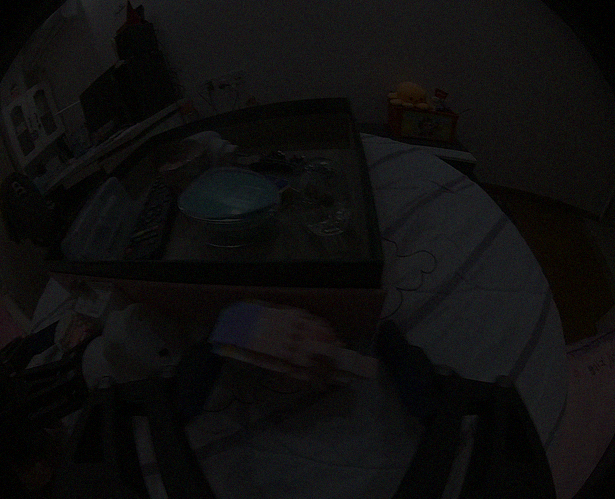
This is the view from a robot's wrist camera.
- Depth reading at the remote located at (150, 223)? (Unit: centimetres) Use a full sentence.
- The depth at the remote located at (150, 223) is 17.8 cm.
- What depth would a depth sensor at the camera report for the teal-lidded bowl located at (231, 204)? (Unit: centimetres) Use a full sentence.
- Looking through the camera, the teal-lidded bowl located at (231, 204) is about 13.9 cm away.
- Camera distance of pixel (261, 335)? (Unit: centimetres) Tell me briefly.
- The image puts pixel (261, 335) at a depth of 7.2 cm.
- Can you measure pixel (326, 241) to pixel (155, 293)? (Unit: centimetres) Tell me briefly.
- The 3D distance between pixel (326, 241) and pixel (155, 293) comes to 10.3 cm.
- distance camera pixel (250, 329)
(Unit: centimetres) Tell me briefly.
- The camera sees pixel (250, 329) at a depth of 7.4 cm.
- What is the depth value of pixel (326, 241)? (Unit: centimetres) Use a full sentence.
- Judging by eye, pixel (326, 241) is 14.7 cm from the camera.
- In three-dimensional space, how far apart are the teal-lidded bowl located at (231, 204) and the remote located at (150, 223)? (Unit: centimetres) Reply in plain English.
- Straight-line distance, the teal-lidded bowl located at (231, 204) to the remote located at (150, 223): 9.9 cm.
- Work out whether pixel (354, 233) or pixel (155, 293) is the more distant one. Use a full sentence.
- In terms of distance to the camera, between pixel (354, 233) and pixel (155, 293) the larger belongs to pixel (354, 233).
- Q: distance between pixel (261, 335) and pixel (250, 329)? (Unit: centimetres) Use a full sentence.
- Measured in 3D, the distance from pixel (261, 335) to pixel (250, 329) is 0.4 cm.
